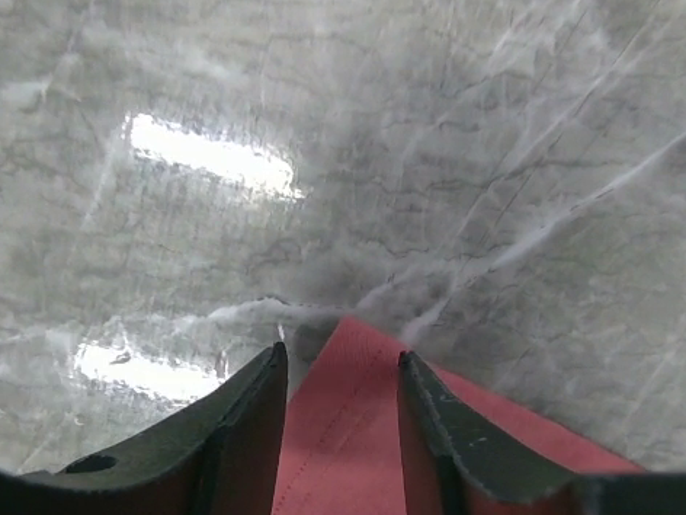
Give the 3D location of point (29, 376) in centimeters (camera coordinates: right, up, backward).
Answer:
(-9.0, -3.4, -16.4)

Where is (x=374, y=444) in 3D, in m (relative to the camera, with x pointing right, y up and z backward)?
(0.009, -0.056, -0.167)

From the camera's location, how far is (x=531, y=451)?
81 mm

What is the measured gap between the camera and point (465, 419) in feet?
0.309

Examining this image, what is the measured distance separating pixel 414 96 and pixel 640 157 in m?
0.065

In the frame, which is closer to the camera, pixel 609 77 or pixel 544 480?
pixel 544 480

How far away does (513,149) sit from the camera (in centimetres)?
15.6

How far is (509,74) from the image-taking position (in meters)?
0.153

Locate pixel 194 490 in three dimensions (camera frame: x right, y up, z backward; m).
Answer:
(-0.019, -0.029, -0.071)

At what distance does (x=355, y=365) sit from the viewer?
16.4 centimetres

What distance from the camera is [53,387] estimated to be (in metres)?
0.165

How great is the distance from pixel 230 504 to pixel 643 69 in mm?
149

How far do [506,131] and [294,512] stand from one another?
0.128 m

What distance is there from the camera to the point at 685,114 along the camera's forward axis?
155 mm

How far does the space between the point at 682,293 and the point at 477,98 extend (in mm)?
83

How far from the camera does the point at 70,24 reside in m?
0.151

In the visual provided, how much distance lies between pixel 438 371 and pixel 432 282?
27mm

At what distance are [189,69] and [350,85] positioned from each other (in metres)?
0.042

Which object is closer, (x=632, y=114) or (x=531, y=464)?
(x=531, y=464)

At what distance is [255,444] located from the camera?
0.347 ft

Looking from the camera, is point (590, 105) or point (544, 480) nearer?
point (544, 480)
